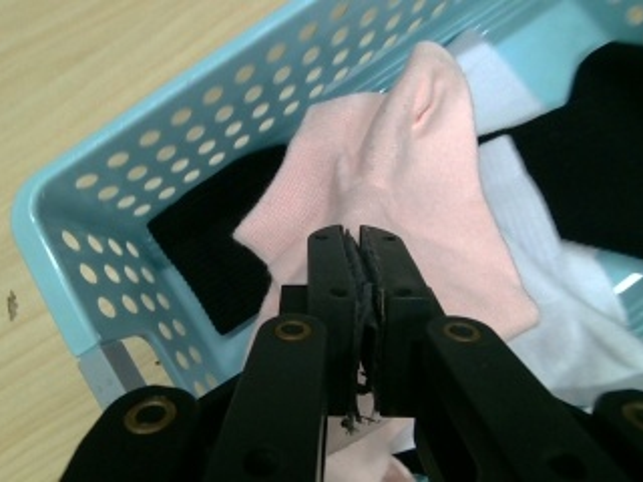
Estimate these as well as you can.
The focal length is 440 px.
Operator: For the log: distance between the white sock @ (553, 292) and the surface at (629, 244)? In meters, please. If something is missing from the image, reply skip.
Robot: ~0.05 m
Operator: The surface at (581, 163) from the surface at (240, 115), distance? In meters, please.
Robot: ~0.16 m
